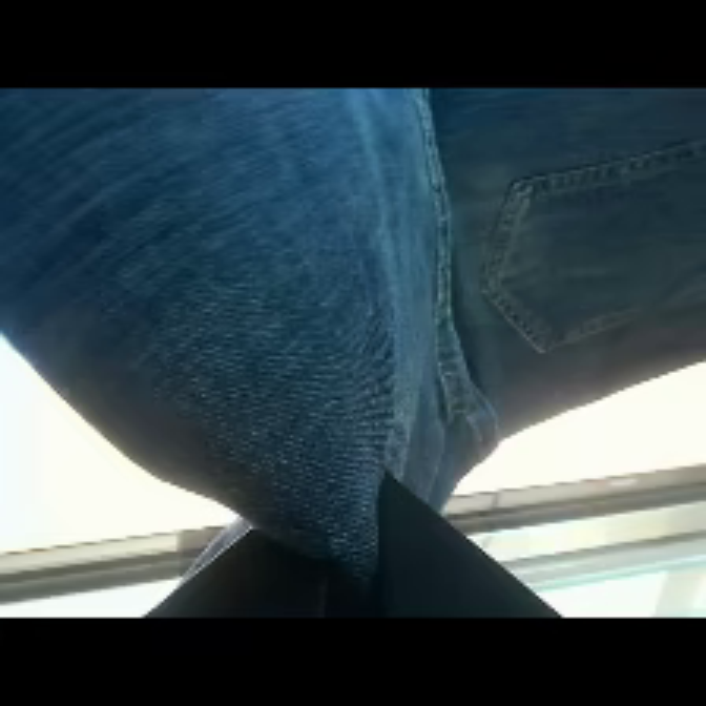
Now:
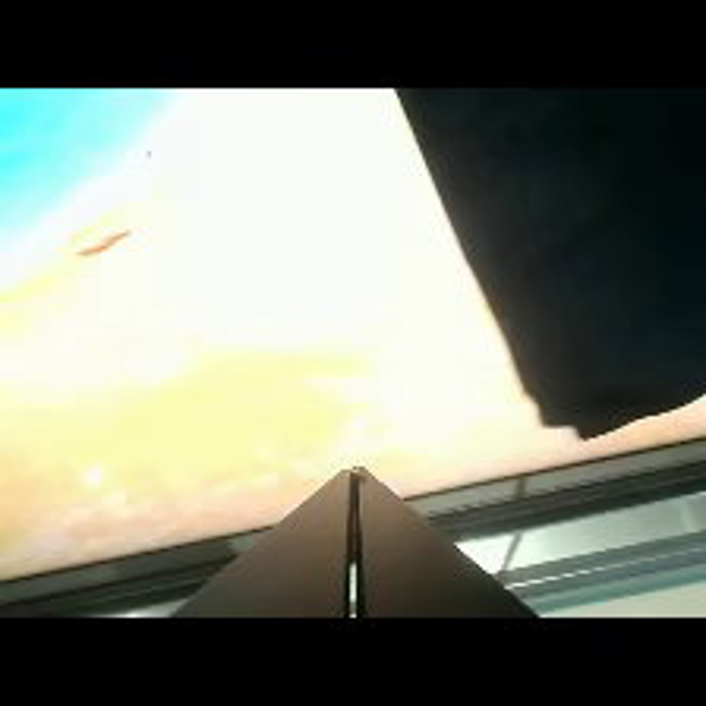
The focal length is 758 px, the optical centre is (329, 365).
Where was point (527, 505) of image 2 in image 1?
[501, 513]
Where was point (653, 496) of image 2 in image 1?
[584, 514]
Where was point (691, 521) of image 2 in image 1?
[605, 536]
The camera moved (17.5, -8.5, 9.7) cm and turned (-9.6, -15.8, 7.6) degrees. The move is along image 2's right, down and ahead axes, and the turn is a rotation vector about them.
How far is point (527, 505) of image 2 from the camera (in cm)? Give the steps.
In image 1: (501, 513)
Lens distortion: small
Without the rotation = (501, 513) rotated by (9.6, 15.8, -7.6) degrees = (749, 352)
Shift in x = 749 - 527 = 222 px
Pixels from centre = 749 - 329 = 420 px
Depth = (focal length * move right - pixels from centre * move ahead) / shift = (758 * 17.5 - 420 * 9.7) / 222 = (13265 - 4074) / 222 = 9191 / 222 = 41.4 cm
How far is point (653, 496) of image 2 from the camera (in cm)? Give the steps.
In image 1: (584, 514)
Lens distortion: small
Without the rotation = (584, 514) rotated by (9.6, 15.8, -7.6) degrees = (853, 343)
Shift in x = 853 - 653 = 200 px
Pixels from centre = 853 - 329 = 524 px
Depth = (focal length * move right - pixels from centre * move ahead) / shift = (758 * 17.5 - 524 * 9.7) / 200 = (13265 - 5082.8) / 200 = 8182.2 / 200 = 40.9 cm
